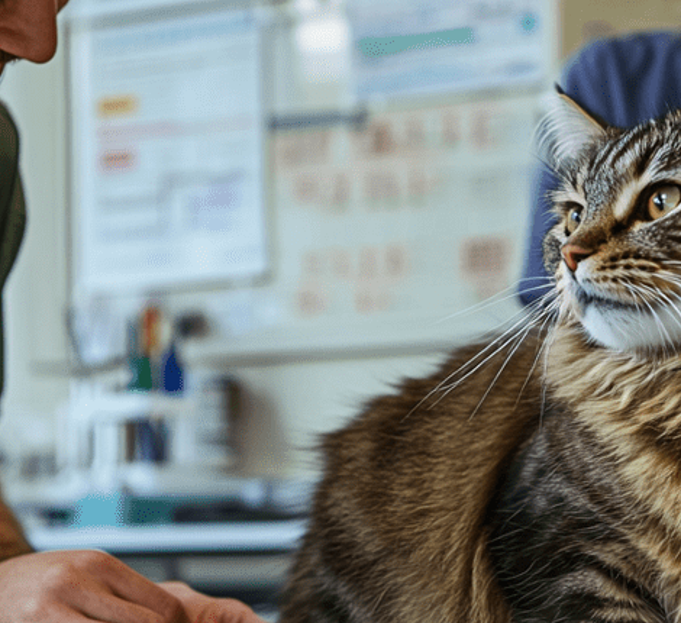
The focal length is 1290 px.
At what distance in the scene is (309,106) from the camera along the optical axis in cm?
383

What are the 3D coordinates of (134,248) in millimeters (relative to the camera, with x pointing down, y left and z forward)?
(-199, 651, 4088)

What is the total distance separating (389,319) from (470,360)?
2542 mm

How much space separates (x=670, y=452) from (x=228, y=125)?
10.5 feet

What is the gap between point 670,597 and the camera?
0.86 m

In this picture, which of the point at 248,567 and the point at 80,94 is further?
the point at 80,94

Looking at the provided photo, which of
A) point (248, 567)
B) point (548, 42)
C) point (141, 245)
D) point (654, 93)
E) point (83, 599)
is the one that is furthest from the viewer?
point (141, 245)

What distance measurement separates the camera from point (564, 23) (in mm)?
2925

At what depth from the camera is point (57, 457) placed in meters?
4.09

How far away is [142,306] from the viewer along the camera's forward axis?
13.3 ft

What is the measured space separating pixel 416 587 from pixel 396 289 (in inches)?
105

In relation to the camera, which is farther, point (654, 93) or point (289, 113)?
point (289, 113)

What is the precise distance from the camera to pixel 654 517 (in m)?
0.86

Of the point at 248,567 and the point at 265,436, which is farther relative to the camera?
the point at 265,436

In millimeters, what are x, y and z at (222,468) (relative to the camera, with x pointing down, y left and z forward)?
(460, 346, 3811)

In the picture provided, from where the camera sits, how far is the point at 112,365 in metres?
4.01

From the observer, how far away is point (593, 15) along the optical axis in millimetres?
2904

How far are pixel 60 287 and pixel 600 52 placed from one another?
2860 mm

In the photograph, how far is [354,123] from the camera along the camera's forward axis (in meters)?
3.76

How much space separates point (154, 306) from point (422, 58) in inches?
44.3

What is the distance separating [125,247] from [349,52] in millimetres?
961

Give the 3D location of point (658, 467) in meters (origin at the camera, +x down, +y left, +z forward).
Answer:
(0.10, -0.21, 0.87)

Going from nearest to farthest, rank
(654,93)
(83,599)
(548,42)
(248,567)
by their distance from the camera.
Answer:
(83,599) → (654,93) → (248,567) → (548,42)
